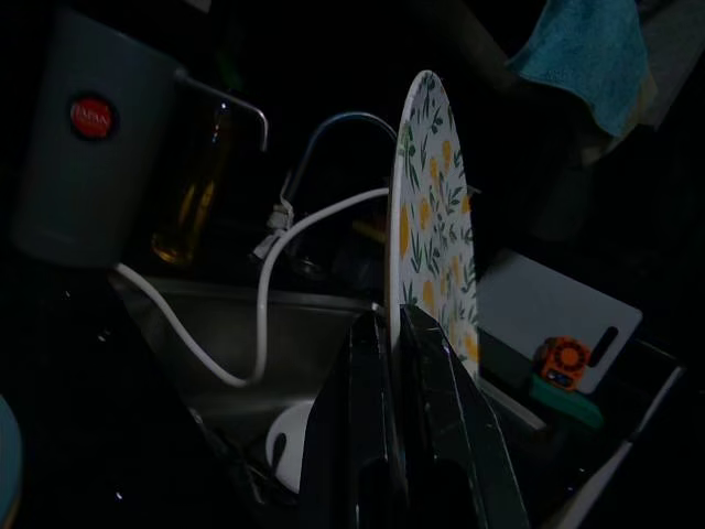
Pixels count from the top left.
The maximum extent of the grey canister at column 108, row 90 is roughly 0.230 m.
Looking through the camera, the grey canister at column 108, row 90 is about 0.414 m away.
